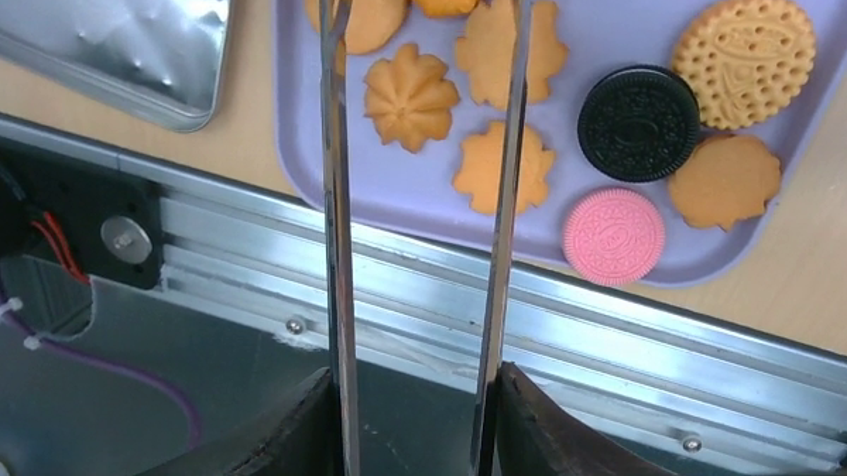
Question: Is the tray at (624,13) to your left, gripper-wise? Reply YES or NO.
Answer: NO.

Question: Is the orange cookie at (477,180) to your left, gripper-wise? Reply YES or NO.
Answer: NO.

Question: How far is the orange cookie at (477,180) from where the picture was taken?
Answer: 0.247 m.

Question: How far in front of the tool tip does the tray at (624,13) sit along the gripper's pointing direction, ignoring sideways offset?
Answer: 0.142 m.

